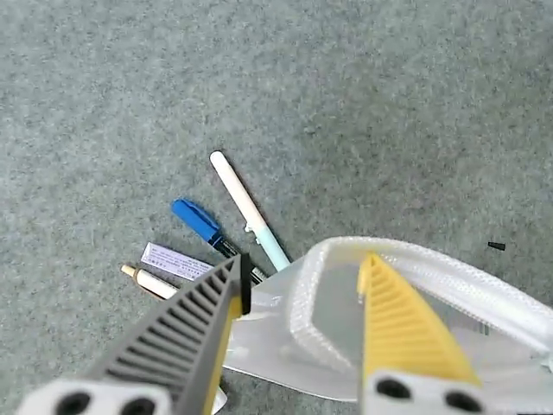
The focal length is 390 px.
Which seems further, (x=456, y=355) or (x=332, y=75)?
(x=332, y=75)

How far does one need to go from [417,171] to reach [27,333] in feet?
1.064

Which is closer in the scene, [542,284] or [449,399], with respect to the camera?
[449,399]

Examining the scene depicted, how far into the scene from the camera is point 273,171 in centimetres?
31.1

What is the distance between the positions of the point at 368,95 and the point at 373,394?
283 mm

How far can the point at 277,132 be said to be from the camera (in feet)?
1.028

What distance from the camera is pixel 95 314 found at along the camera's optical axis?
11.66 inches

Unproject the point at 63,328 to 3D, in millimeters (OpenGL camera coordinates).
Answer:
(-152, -94, -294)

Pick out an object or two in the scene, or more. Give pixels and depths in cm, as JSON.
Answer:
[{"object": "cream pen", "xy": [149, 280], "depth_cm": 29.4}, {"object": "blue pen", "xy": [200, 221], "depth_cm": 29.6}, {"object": "small labelled white stick", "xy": [175, 260], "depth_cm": 28.6}]

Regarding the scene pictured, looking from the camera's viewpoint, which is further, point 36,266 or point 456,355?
point 36,266

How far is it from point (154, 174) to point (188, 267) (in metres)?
0.078

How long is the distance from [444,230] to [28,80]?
0.348m

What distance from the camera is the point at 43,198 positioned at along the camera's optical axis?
30.1 centimetres

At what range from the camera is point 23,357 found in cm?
29.1

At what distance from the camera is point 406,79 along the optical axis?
32.3 centimetres

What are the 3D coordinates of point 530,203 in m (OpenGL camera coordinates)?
(0.213, -0.001, -0.320)

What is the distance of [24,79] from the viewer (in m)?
0.307

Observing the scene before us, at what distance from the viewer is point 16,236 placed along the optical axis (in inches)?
11.73
